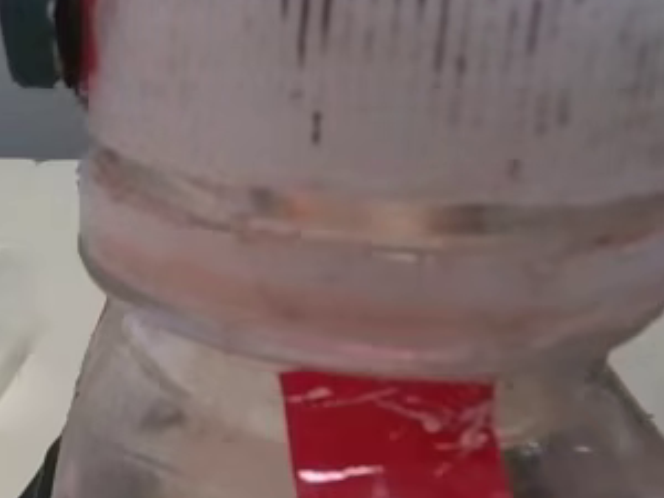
From where this photo was taken, how far away is the spot at (587, 7)? Give it in cm. A rough figure will do. Answer: 6 centimeters
Would you say the spot at (627, 324) sits under 3 centimeters away from the camera? Answer yes or no. Answer: no
What's the as-the-crow-flies distance from the spot at (445, 421) to the spot at (36, 492)? Give it in cm. A rough figure will do. Answer: 3 centimeters
For this image, is the spot at (36, 492) less than 4 centimeters away from the camera? Answer yes or no. Answer: no
